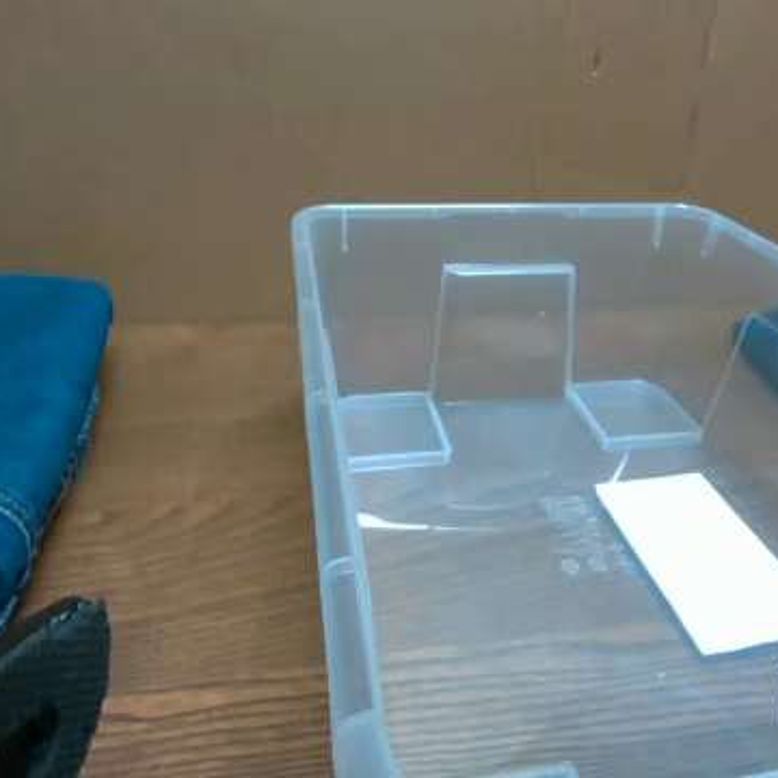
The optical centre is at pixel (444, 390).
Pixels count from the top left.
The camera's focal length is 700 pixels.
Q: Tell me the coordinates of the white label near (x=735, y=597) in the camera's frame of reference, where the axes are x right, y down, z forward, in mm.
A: (142, 100, 340)
